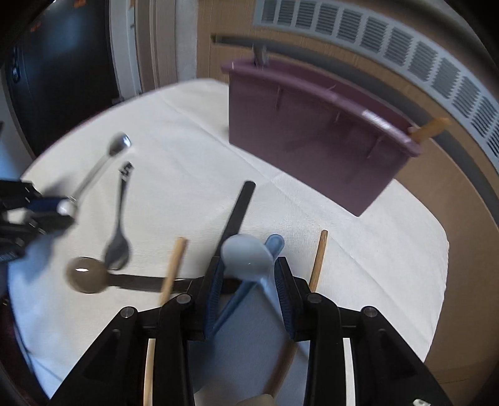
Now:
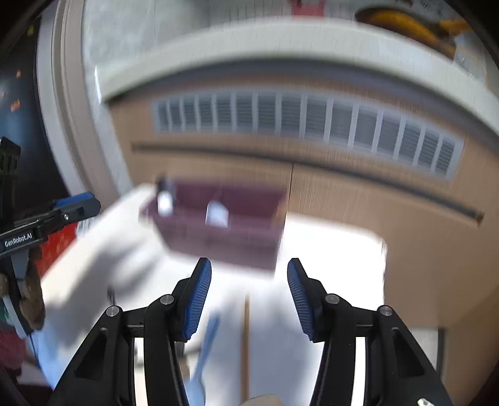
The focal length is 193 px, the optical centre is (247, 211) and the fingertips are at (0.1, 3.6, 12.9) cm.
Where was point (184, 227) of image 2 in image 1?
[283, 88]
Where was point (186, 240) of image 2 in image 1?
[272, 123]
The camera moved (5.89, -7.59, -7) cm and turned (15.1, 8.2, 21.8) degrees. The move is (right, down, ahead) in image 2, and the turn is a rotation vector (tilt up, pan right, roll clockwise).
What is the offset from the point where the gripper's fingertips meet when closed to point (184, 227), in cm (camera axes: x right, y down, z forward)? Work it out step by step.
Same point in image 1: (283, 88)
Lens distortion: too large to triangulate
Depth by eye ≈ 23.9 cm
Right of the camera ≈ -8.2 cm
Down from the camera ≈ 2.0 cm
From the fingertips = (right, down, depth) − fingertips = (-8.2, 2.0, 23.9) − (0.1, 3.6, 12.9) = (-8.3, -1.6, 11.0) cm
Would the fingertips close on that exact spot? no
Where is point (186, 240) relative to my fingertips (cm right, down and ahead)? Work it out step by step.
Same point in image 1: (272, 123)
Lens distortion: too large to triangulate
Depth by eye ≈ 26.6 cm
Right of the camera ≈ -8.9 cm
Down from the camera ≈ 4.1 cm
From the fingertips = (right, down, depth) − fingertips = (-8.9, 4.1, 26.6) − (0.1, 3.6, 12.9) = (-9.0, 0.5, 13.7) cm
Would the fingertips close on that exact spot? no
